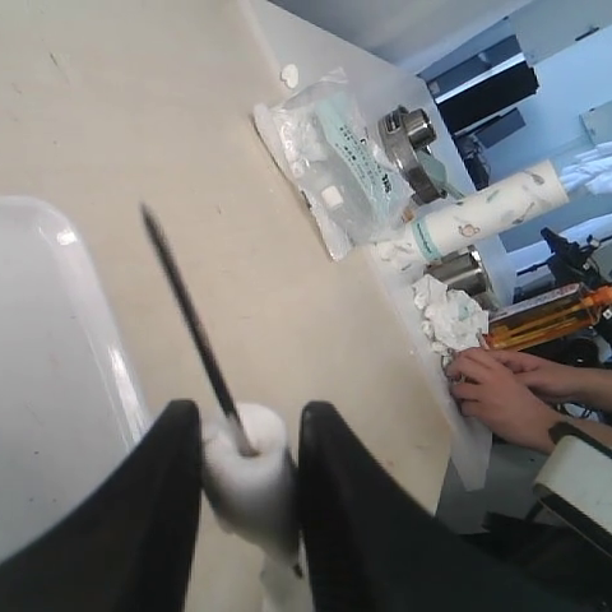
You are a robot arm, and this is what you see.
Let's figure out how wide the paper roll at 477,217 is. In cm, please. 6.2 cm
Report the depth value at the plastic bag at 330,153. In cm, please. 78.5 cm
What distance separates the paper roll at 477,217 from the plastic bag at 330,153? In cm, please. 23.5 cm
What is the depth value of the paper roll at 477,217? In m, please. 0.861 m
